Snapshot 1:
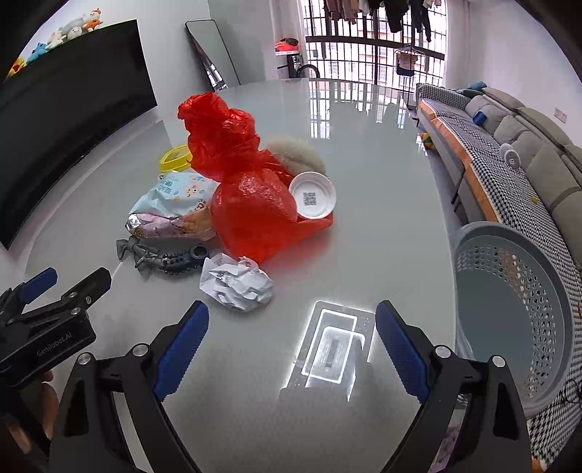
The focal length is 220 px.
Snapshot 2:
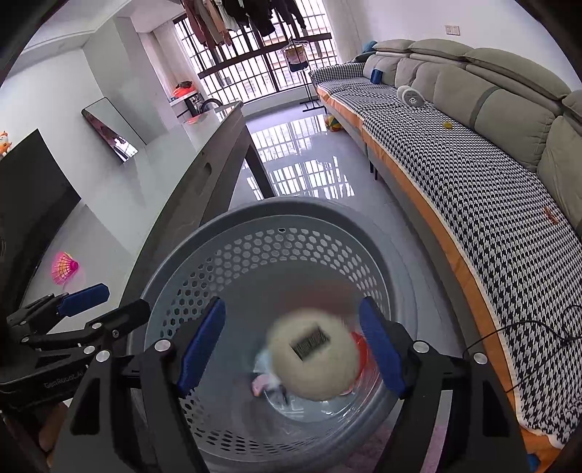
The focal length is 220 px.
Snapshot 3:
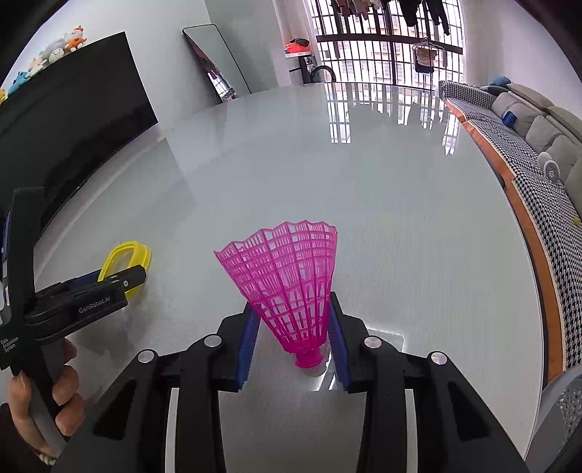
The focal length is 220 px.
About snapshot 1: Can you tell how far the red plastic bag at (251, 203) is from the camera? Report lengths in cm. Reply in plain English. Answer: Roughly 14.5 centimetres.
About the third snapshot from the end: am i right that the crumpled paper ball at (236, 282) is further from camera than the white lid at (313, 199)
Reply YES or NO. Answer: NO
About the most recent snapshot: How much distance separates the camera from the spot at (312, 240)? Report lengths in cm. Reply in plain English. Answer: Roughly 10.4 centimetres from the viewpoint.
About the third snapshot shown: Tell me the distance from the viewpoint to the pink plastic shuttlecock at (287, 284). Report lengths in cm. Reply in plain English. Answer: 9.4 centimetres, roughly.
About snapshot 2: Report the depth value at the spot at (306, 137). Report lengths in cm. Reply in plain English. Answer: Around 208.8 centimetres.
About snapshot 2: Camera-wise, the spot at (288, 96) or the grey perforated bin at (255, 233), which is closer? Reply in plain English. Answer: The grey perforated bin at (255, 233) is nearer the lens.
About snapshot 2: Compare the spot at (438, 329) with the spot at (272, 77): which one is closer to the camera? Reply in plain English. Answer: The spot at (438, 329) is nearer the lens.
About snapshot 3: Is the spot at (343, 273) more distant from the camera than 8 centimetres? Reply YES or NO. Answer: YES
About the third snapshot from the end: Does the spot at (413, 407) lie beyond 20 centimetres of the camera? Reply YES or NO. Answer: NO
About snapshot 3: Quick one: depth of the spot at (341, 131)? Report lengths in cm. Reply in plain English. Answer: Its depth is about 32.6 centimetres.
